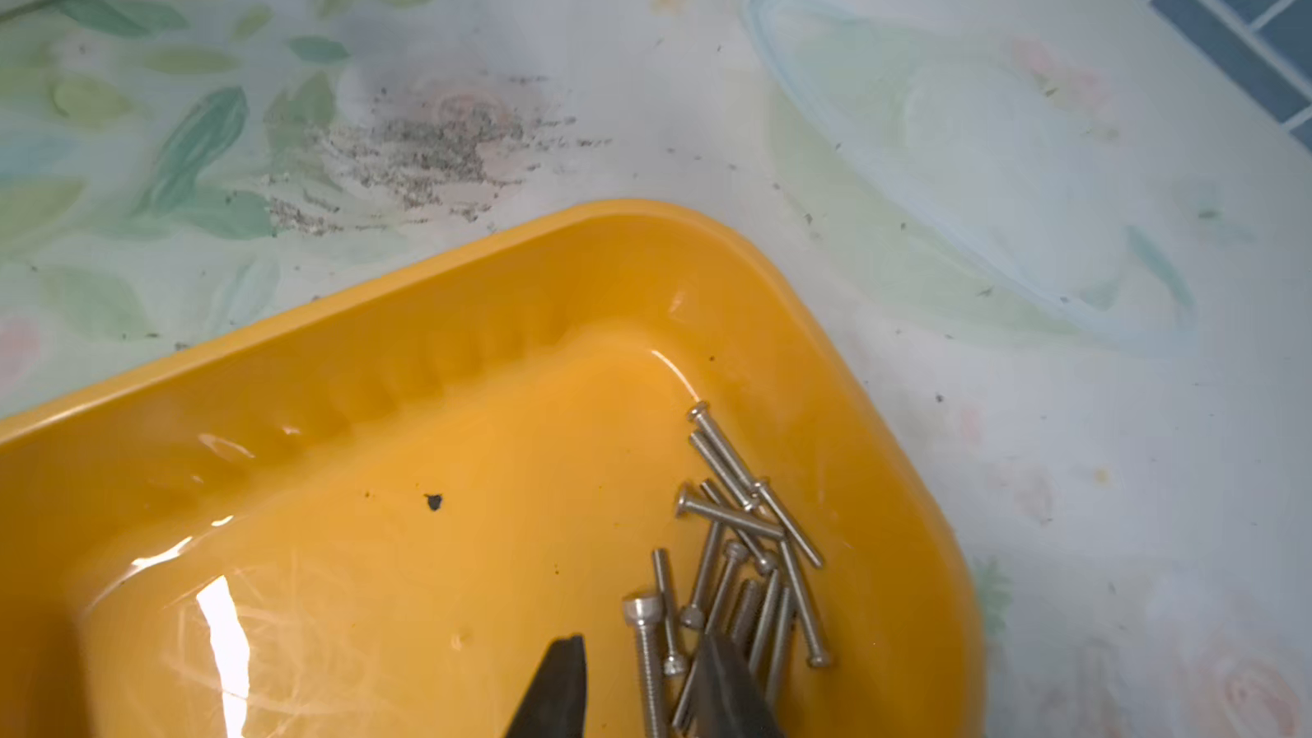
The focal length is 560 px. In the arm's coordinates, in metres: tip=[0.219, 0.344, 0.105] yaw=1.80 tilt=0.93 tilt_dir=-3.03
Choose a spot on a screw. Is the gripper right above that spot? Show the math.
Screw: pixel (643, 607)
Where the gripper would land: (583, 649)
Offset right in the picture ≈ 0.019 m
Offset up in the picture ≈ 0.011 m
Picture right, in the arm's axes = (cos(yaw), sin(yaw)) = (cos(1.80), sin(1.80)) = (-0.227, 0.974)
Picture up, in the arm's axes = (-sin(yaw), cos(yaw)) = (-0.974, -0.227)
Move = offset right × picture right + offset up × picture up = 0.019 × (-0.227, 0.974) + 0.011 × (-0.974, -0.227) = (-0.015, 0.016) m
New position = tip + move = (0.219, 0.344) + (-0.015, 0.016) = (0.204, 0.360) m
Length of the move = √((-0.015)² + 0.016²) = 0.022 m
Lined up (within 0.02 m)? 0.022 ≥ 0.02, so no
